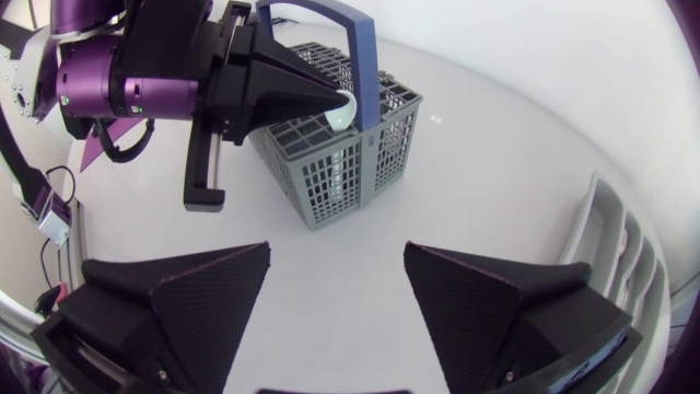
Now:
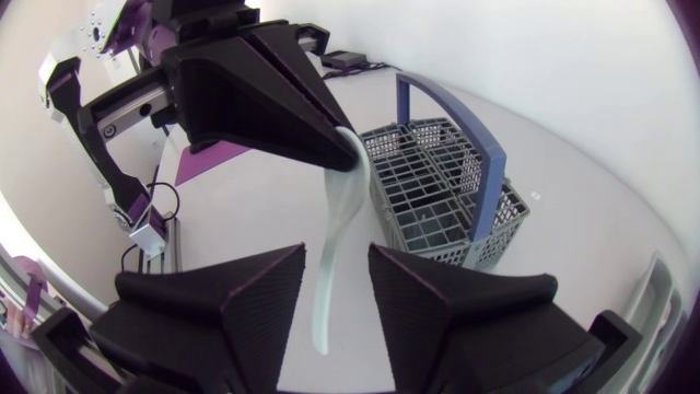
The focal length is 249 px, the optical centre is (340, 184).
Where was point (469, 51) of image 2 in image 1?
out of view
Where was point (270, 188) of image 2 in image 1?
[157, 151]
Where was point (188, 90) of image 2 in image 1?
moved
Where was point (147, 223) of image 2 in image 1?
[50, 211]
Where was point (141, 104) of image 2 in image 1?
moved
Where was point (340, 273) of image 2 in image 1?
[217, 221]
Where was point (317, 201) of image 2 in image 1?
hidden
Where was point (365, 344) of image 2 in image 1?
hidden
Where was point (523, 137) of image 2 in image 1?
[423, 68]
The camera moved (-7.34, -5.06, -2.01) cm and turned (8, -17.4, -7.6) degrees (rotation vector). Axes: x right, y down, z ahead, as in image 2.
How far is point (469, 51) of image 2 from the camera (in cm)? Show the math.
Same point in image 1: out of view, so can't triangulate
Depth by eye ≈ 59.9 cm
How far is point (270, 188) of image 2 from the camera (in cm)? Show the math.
Same point in image 1: (157, 151)
Lens distortion: too large to triangulate
Depth by eye ≈ 50.6 cm
